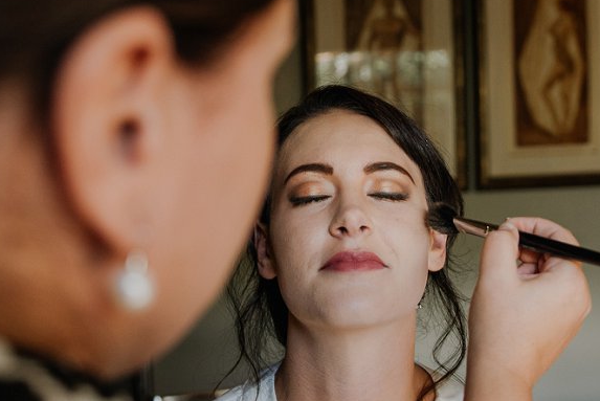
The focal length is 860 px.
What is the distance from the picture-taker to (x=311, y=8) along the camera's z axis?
320cm

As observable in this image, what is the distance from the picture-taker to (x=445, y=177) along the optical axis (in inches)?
61.4

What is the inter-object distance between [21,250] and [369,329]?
104 centimetres

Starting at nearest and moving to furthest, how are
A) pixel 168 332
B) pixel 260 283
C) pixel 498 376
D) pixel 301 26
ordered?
pixel 168 332 → pixel 498 376 → pixel 260 283 → pixel 301 26

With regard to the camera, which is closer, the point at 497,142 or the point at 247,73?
the point at 247,73

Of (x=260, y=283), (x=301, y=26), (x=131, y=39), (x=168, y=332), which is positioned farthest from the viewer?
(x=301, y=26)

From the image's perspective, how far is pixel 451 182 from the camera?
1.60m

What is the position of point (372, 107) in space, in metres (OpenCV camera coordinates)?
(0.12, -0.16, 1.48)

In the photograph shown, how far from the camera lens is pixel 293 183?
141cm

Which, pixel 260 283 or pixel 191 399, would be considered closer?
pixel 260 283

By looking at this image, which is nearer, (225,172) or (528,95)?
(225,172)

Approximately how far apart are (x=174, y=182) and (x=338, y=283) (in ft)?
3.01

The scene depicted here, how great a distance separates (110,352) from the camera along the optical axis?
42cm

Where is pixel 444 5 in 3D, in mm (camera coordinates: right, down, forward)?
(549, -740, 3288)

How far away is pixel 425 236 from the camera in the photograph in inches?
55.7

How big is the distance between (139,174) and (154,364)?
294 cm

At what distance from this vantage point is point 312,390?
1.43 m

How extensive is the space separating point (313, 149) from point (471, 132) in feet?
6.67

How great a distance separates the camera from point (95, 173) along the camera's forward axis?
1.27ft

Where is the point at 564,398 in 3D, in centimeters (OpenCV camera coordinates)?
(107, 80, 350)

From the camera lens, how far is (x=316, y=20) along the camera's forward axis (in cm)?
323

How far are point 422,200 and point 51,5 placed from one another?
1.13m

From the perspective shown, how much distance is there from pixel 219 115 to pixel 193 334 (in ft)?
9.58
